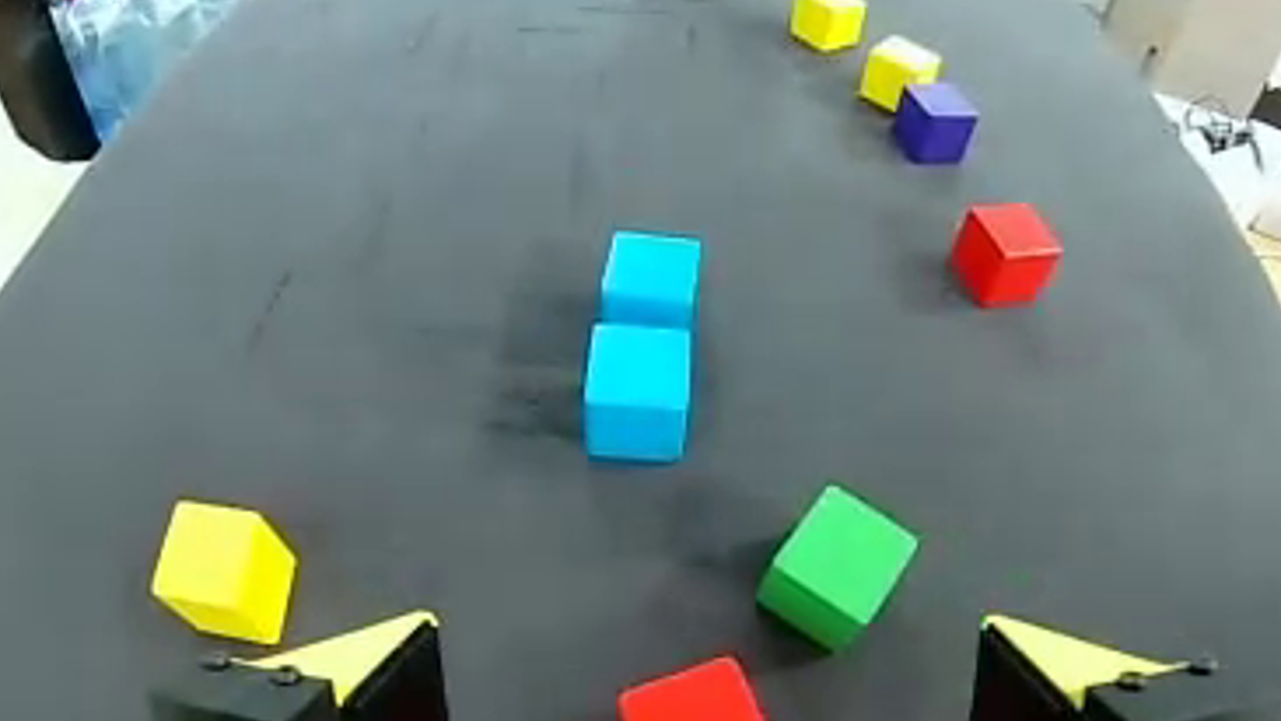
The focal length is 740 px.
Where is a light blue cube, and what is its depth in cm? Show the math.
Pixel: (638, 362)
Edge pixels: (638, 327), (638, 460)
Apparent size = 460 - 327 = 133 px
Real size ~ 4.1 cm
Distance from the camera = focal length * real size / apparent size = 740 * 4.1 / 133 = 22.8 cm
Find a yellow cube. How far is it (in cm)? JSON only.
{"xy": [225, 572], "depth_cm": 16.0}
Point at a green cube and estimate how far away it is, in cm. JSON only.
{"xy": [848, 554], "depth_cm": 18.6}
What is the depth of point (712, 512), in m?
0.222
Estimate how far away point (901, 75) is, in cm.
36.0
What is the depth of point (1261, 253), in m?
1.648
